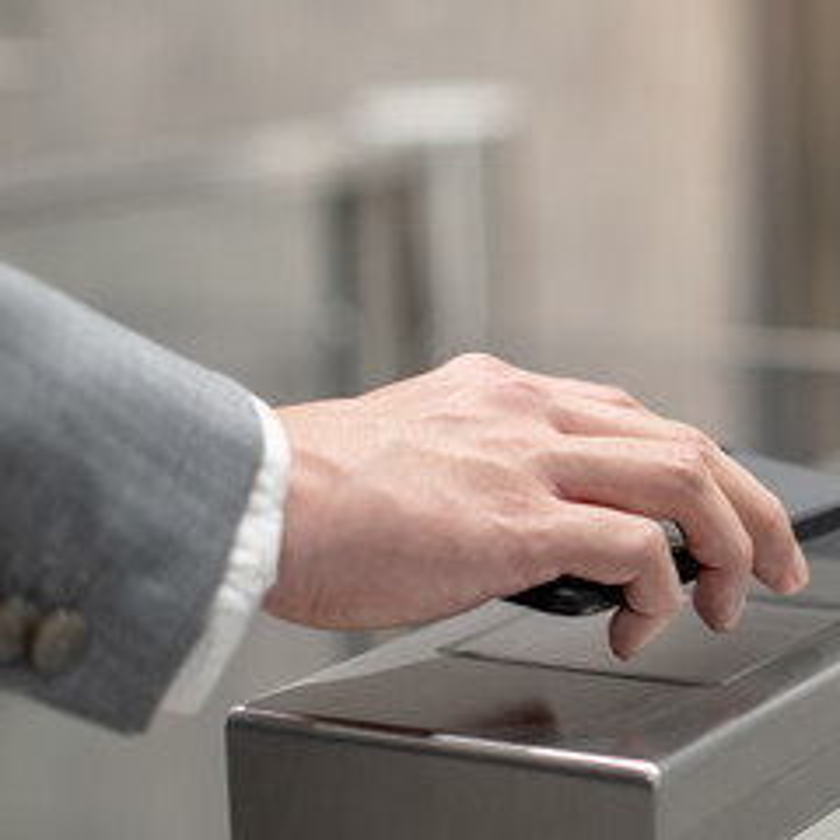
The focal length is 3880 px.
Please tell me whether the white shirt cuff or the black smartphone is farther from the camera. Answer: the black smartphone
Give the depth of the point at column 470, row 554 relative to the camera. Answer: I'd say 4.1 ft.
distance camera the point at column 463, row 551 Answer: Looks like 4.1 ft.
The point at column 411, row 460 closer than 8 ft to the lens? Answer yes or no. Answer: Yes
